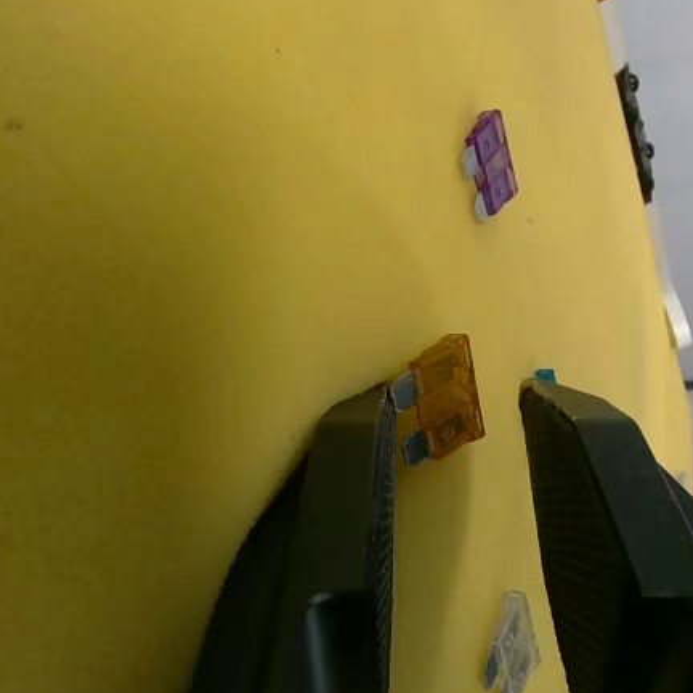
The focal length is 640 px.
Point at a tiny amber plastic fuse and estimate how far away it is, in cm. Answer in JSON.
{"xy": [438, 385], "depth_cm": 9.5}
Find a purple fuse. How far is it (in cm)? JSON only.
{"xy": [485, 158], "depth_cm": 12.8}
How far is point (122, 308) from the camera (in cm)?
5.5
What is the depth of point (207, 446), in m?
0.062
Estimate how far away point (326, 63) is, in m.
0.087
